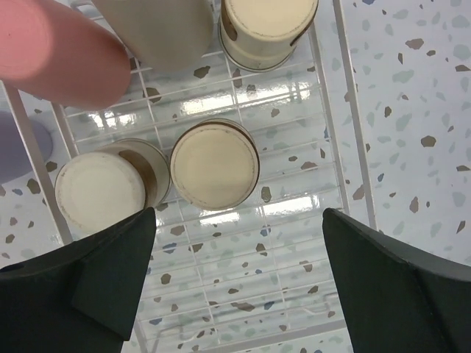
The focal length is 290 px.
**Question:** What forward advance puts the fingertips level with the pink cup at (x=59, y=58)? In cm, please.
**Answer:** About 9.2 centimetres.

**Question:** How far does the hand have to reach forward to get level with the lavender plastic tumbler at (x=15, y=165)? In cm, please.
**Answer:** About 9.8 centimetres.

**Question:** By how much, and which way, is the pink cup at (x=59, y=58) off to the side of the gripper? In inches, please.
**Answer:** 4.4 inches to the left.

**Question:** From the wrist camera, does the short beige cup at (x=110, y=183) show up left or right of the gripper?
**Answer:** Left.

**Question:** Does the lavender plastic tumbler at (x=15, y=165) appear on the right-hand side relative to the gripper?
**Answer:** No.

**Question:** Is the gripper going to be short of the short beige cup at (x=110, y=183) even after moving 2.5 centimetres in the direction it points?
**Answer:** Yes.

